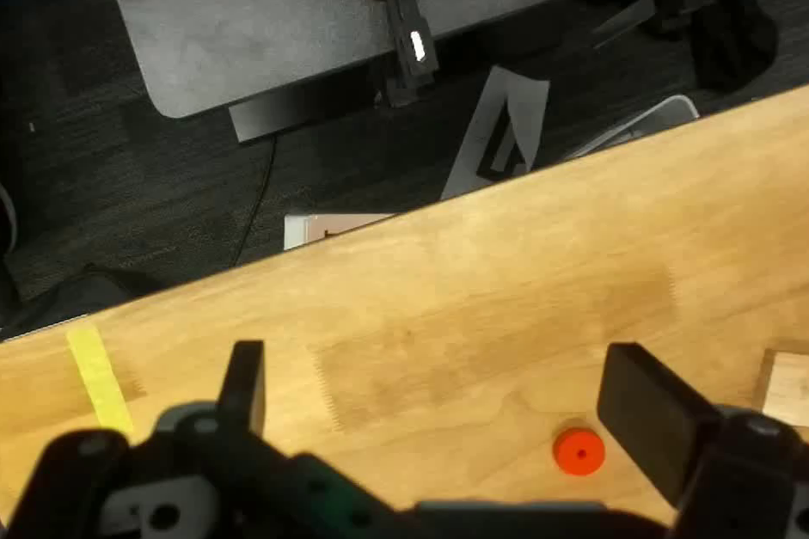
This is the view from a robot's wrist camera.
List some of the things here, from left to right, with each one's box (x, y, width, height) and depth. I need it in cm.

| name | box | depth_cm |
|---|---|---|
| yellow tape strip | [66, 325, 68, 110] | 48.2 |
| red round disc | [553, 428, 52, 47] | 47.9 |

